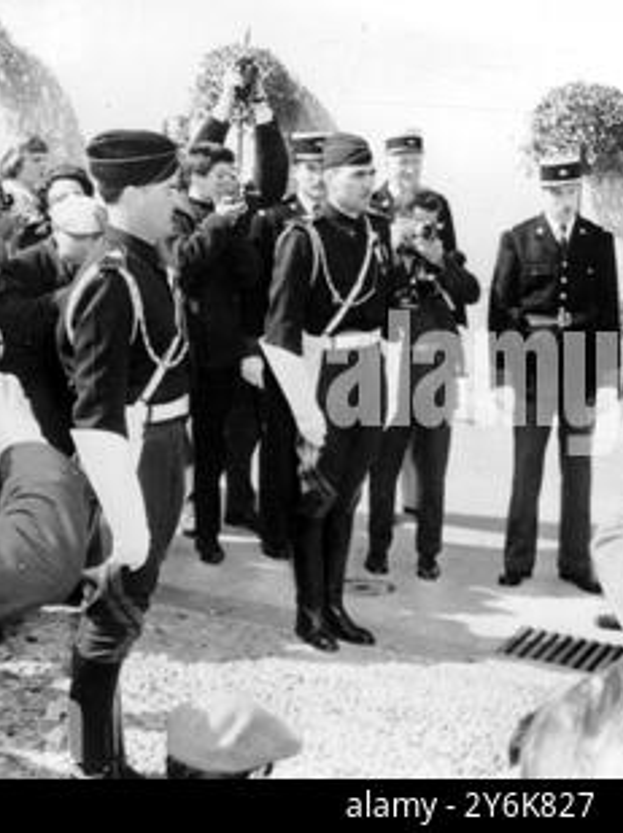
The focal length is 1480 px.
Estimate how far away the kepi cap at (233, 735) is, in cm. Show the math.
Edges: (166, 738), (300, 738)
Real size ≈ 24.2 cm
Size in pixels = 300 - 166 = 134 px
Depth = focal length × real size / size in pixels = 1480 × 24.2 / 134 = 267.3 cm
